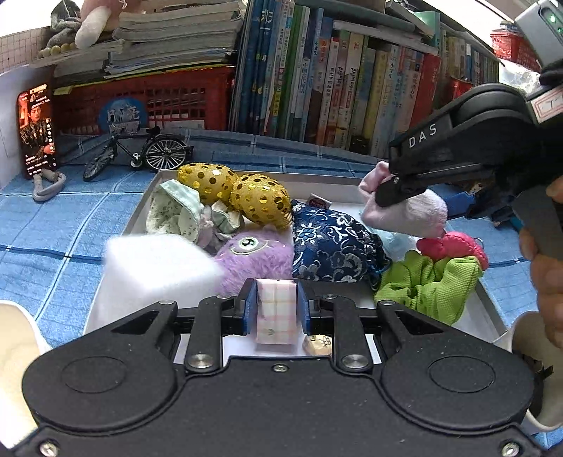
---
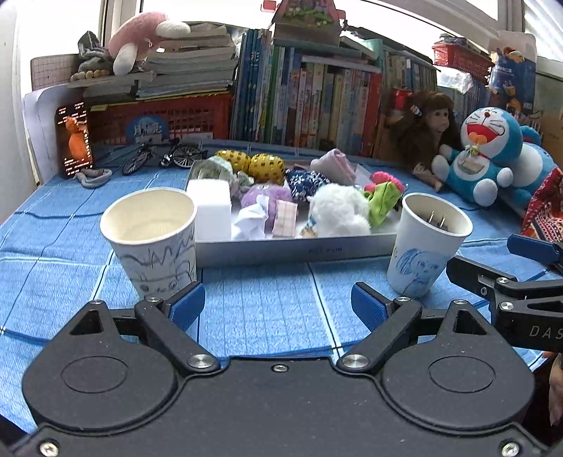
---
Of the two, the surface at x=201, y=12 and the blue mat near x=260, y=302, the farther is the surface at x=201, y=12.
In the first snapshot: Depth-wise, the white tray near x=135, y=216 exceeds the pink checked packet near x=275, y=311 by 60 mm.
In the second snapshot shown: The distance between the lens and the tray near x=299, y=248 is 260 mm.
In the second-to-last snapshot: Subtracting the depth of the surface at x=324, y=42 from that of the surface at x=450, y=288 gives -208 mm.
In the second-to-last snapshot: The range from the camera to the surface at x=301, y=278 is 174 mm.
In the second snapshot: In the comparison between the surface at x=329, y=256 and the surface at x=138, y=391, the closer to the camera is the surface at x=138, y=391.
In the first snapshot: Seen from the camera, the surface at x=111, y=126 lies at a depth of 370 mm.
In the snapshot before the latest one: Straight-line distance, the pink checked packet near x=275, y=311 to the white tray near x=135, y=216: 147 mm.
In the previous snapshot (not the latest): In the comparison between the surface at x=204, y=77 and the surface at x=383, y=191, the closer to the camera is the surface at x=383, y=191.
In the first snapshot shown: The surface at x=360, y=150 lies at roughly 488 mm from the camera.
